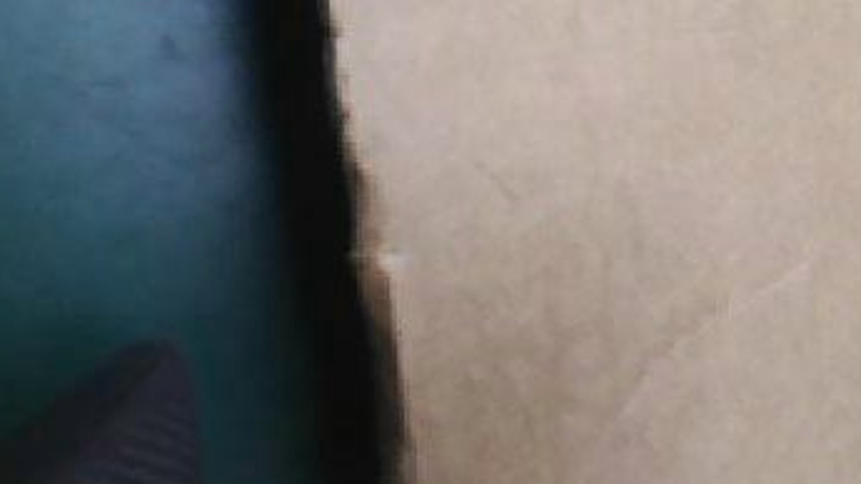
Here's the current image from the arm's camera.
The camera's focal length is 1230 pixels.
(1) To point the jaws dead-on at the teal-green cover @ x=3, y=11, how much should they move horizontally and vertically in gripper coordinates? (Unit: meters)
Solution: You'd move 0.061 m left and 0.034 m up.
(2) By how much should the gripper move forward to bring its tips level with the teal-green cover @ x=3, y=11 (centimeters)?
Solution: 2.8 cm along the approach axis.
